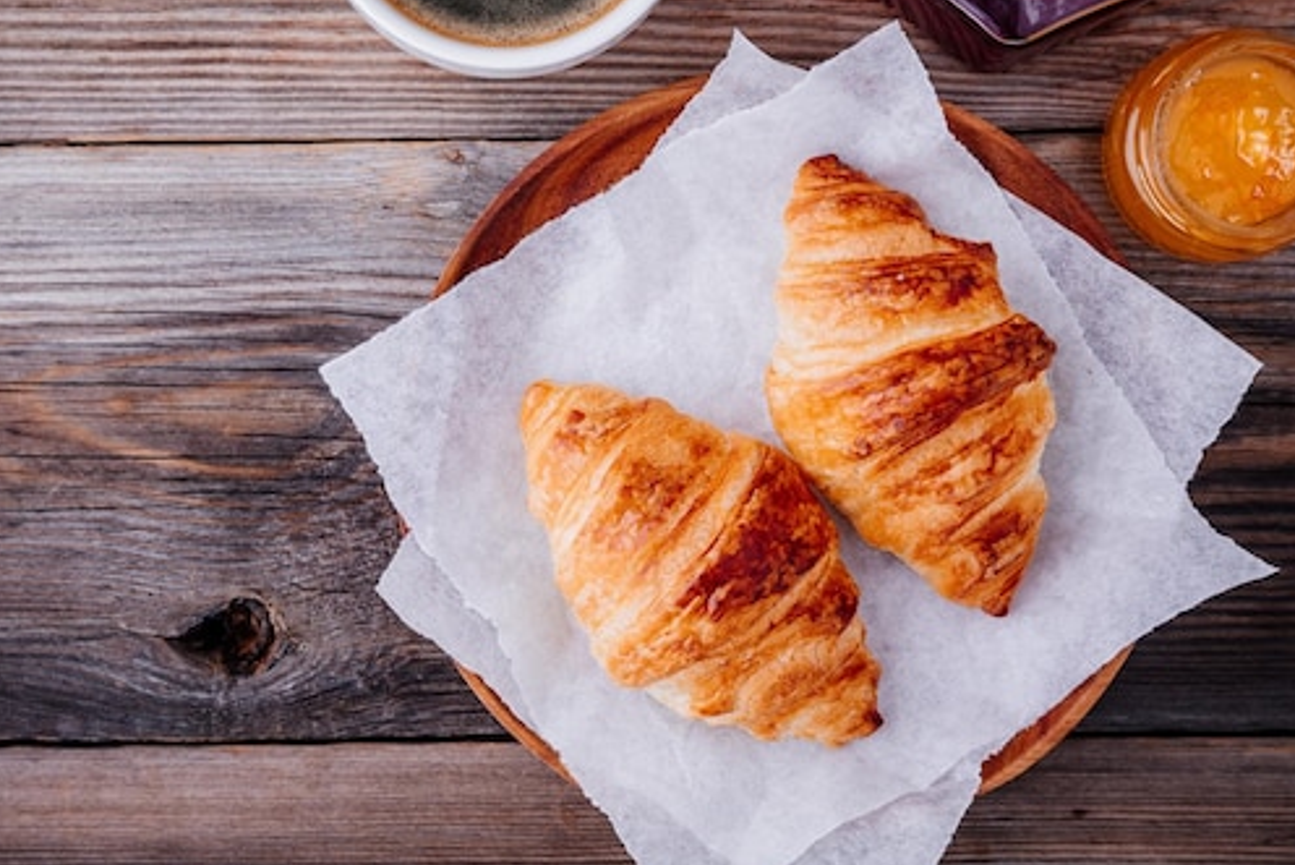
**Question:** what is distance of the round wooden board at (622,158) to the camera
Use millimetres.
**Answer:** ~647 millimetres

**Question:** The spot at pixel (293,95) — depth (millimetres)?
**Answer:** ~681 millimetres

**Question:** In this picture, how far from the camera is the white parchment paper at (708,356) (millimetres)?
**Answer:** ~650 millimetres

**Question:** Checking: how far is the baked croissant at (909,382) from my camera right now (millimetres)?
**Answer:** ~607 millimetres

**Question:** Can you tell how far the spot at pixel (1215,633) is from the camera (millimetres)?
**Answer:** ~696 millimetres

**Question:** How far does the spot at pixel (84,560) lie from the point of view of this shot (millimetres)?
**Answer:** ~696 millimetres

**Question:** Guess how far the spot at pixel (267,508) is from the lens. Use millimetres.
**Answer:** ~692 millimetres

